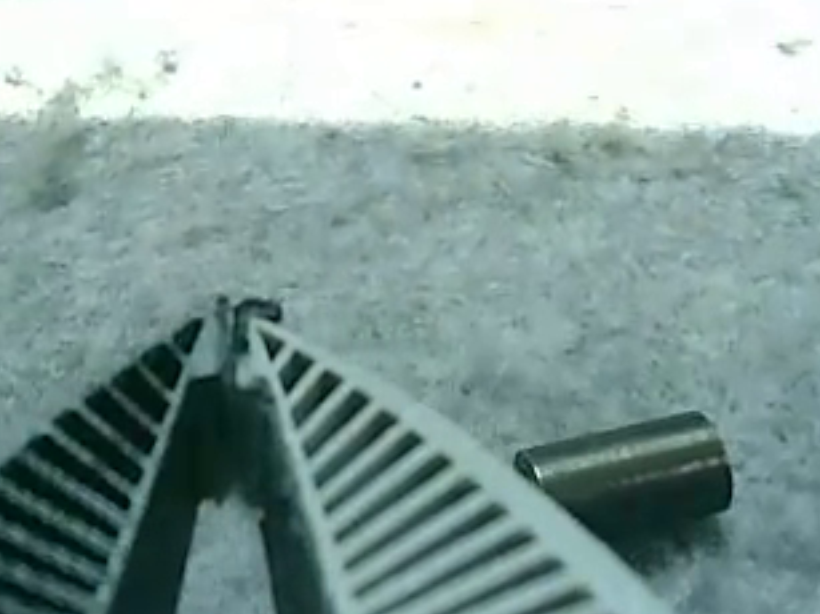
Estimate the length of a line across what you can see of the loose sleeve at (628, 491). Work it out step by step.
Physical size ≈ 1.8 cm
Edge pixels: (614, 428), (637, 532)
Size in the image = sqrt((637 - 614)^2 + (532 - 428)^2) = 107 px
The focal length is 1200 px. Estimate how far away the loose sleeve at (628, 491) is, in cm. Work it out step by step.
Depth = focal length * physical size / size in the image = 1200 * 1.8 / 107 = 20.2 cm
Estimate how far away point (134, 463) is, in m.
0.108
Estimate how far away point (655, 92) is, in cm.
30.2
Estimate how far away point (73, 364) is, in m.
0.248
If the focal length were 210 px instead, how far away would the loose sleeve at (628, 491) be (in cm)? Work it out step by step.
Depth = focal length * physical size / size in the image = 210 * 1.8 / 107 = 3.5 cm
